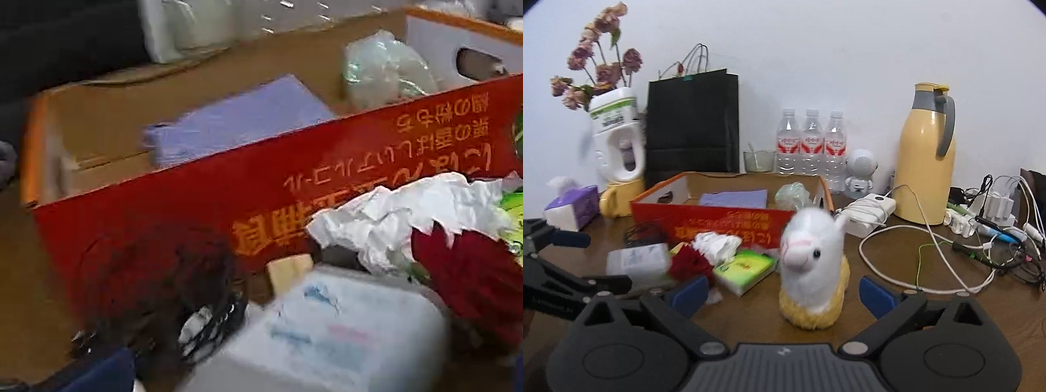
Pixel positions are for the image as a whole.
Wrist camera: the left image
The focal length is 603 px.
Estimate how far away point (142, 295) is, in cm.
27.0
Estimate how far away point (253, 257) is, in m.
0.30
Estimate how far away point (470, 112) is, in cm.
31.5
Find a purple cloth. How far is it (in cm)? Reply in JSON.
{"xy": [241, 120], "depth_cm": 44.9}
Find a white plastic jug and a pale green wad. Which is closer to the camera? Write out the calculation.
White plastic jug: pixel (321, 385), depth ≈ 16.9 cm
Pale green wad: pixel (386, 64), depth ≈ 45.7 cm
Comparison: 16.9 < 45.7
Answer: white plastic jug
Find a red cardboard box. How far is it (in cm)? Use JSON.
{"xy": [313, 176], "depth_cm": 29.1}
